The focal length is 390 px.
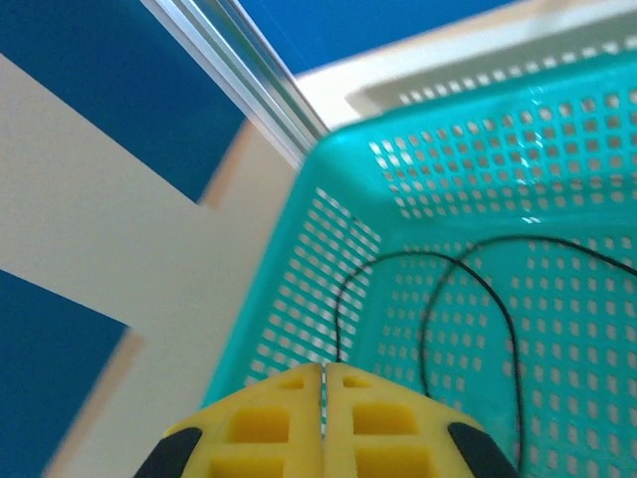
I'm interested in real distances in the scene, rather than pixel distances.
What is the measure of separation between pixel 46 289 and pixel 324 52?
10.57 inches

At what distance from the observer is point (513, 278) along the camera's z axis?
0.273 m

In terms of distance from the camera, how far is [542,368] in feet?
0.769

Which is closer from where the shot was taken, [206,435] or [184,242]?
[206,435]

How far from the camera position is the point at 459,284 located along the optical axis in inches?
11.56

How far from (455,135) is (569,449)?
0.196 metres

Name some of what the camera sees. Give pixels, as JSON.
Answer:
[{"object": "thin black cable", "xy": [336, 315]}]

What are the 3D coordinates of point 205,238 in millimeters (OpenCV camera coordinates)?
(-96, 0, 332)

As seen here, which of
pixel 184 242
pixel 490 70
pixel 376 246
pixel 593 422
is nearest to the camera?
pixel 593 422

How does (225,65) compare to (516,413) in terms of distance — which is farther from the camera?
(225,65)

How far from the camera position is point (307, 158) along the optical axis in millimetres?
313

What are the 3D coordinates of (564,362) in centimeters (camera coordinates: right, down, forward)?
(14.5, 7.4, 22.9)

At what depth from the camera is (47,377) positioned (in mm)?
245

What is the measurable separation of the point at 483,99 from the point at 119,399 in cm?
32.0

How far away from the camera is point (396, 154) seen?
29.7 centimetres

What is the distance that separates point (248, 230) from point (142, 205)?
10.2 cm

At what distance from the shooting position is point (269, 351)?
256mm

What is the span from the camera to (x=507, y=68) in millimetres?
276
